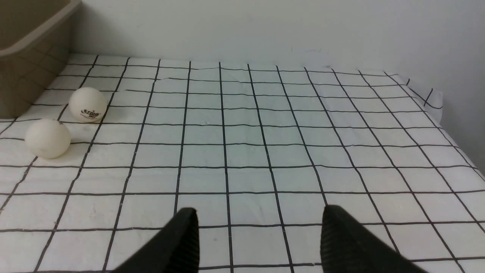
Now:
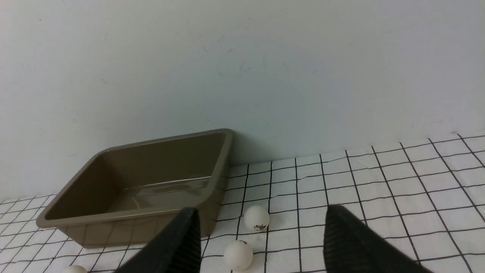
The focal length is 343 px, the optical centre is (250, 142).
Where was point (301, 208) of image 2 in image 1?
[152, 106]
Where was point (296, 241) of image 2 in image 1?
[135, 136]
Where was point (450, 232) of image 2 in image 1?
[306, 146]
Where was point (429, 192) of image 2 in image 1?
[294, 111]
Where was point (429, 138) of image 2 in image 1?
[305, 67]
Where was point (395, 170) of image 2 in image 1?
[266, 88]
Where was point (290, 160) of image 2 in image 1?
[153, 60]
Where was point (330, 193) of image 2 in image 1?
[192, 98]
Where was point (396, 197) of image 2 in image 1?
[261, 110]
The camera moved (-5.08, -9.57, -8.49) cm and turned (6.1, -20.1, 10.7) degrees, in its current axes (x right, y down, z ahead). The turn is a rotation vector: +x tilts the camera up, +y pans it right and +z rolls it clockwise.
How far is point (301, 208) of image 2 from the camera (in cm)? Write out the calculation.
In image 1: (152, 106)
Lens distortion: small
With the camera's turn undone = (152, 106) rotated by (-6.1, 20.1, -10.7) degrees = (273, 150)
Disparity in y = 150 − 208 = -58 px
Pixels from centre = 150 − 142 = 8 px
Depth = (focal length × move down − pixels from centre × move ahead) / disparity = (343 × (-9.57) − 8 × (-8.49)) / (-58) = (-3282.51 − (-67.92)) / (-58) = -3214.59 / (-58) = 55.4 cm
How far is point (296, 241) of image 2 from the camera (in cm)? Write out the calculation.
In image 1: (135, 136)
Lens distortion: small
With the camera's turn undone = (135, 136) rotated by (-6.1, 20.1, -10.7) degrees = (263, 182)
Disparity in y = 182 − 241 = -59 px
Pixels from centre = 182 − 142 = 40 px
Depth = (focal length × move down − pixels from centre × move ahead) / disparity = (343 × (-9.57) − 40 × (-8.49)) / (-59) = (-3282.51 − (-339.6)) / (-59) = -2942.91 / (-59) = 49.9 cm
